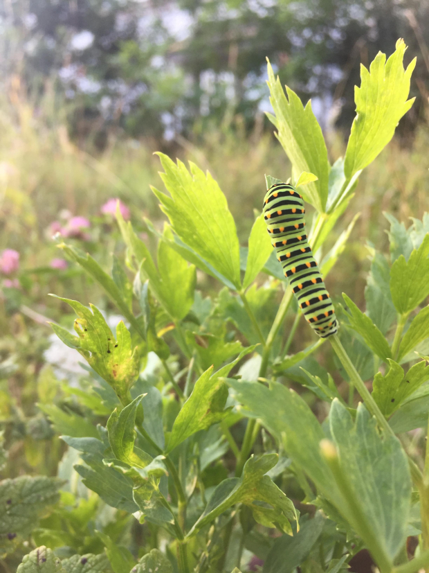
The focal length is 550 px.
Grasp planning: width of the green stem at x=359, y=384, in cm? 0.3 cm
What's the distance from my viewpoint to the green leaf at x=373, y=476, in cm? 12.6 cm
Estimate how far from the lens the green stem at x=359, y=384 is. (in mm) 145 mm
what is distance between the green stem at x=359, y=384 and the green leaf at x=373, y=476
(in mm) 26 mm
